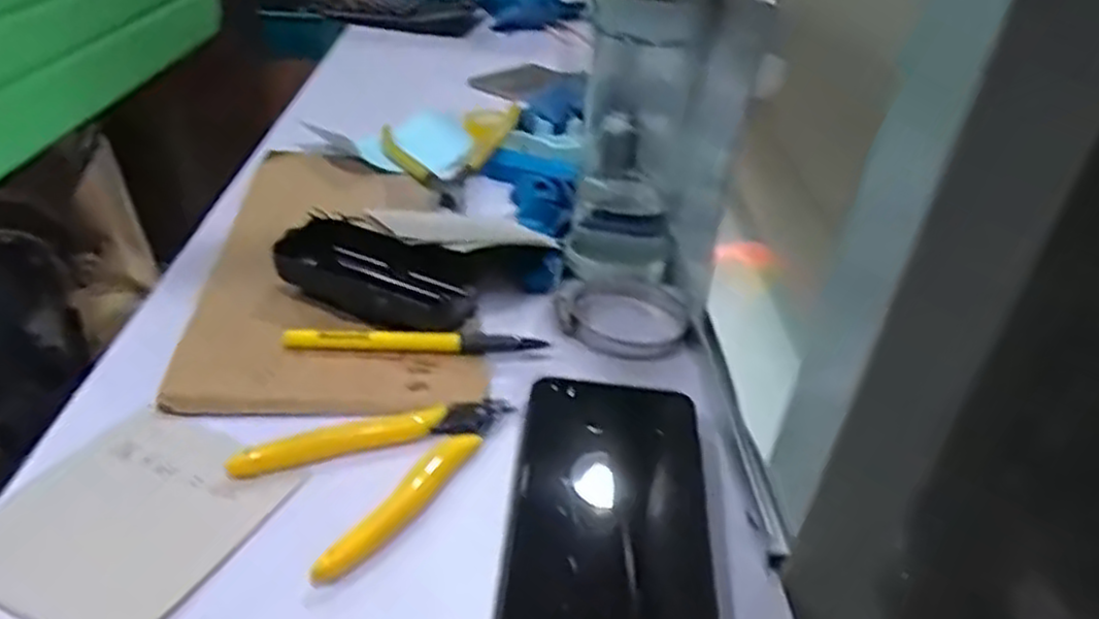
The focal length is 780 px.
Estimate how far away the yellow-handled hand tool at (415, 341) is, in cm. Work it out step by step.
Edges: (281, 339), (550, 344)
Actual span across the line of sight ≈ 13.5 cm
Apparent span = √((550 - 281)² + (344 - 339)²) = 269 px
Depth = focal length × actual span / apparent span = 780 × 13.5 / 269 = 39.1 cm
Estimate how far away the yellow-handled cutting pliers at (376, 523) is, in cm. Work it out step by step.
Edges: (310, 567), (515, 408)
Actual span across the line of sight ≈ 11.0 cm
Apparent span = √((515 - 310)² + (567 - 408)²) = 259 px
Depth = focal length × actual span / apparent span = 780 × 11.0 / 259 = 33.1 cm
